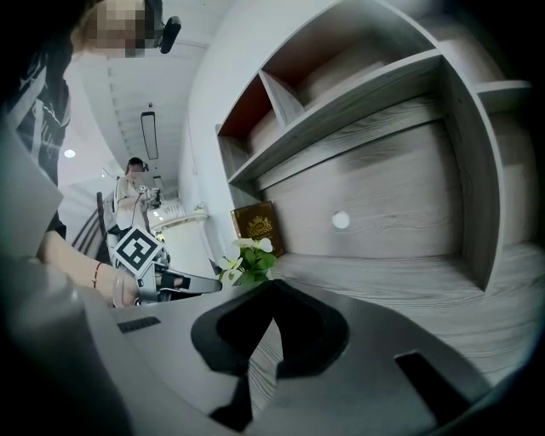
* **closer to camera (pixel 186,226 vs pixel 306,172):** pixel 306,172
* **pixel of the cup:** no cup in view
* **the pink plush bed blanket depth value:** not in view
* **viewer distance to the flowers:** 25.5 cm
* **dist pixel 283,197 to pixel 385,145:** 33.4 cm
